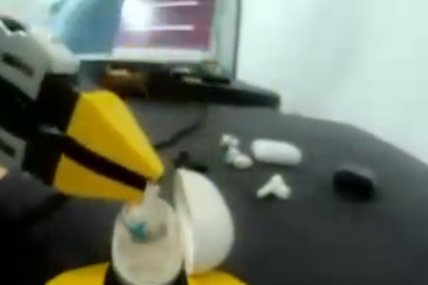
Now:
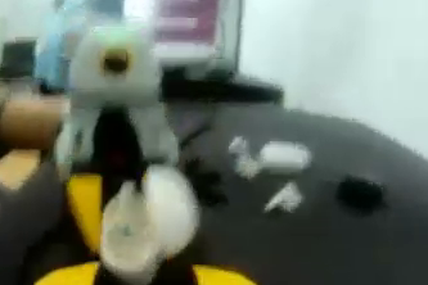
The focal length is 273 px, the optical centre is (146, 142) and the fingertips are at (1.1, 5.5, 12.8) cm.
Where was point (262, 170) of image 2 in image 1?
[253, 161]
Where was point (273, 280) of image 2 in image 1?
[263, 279]
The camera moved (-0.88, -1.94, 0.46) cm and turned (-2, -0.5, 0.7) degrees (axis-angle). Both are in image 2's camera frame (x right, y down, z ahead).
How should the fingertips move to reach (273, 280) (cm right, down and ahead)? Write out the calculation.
Same point in image 1: (263, 279)
Lens distortion: too large to triangulate
Depth ≈ 13.9 cm
Right of the camera ≈ 7.8 cm
Down from the camera ≈ 8.5 cm
Offset = (right, down, depth) - fingertips = (7.8, 8.5, 13.9) - (1.1, 5.5, 12.8) = (6.7, 3.0, 1.1) cm
Would the fingertips close on that exact spot? no
